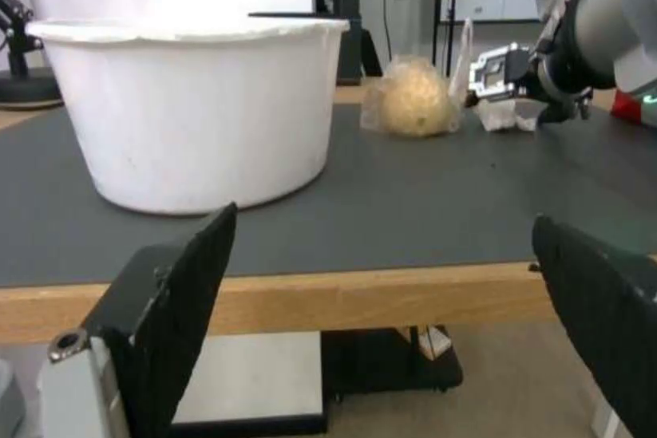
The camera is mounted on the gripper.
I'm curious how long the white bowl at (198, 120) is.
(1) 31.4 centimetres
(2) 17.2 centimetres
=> (2)
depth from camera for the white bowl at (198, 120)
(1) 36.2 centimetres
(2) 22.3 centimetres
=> (2)
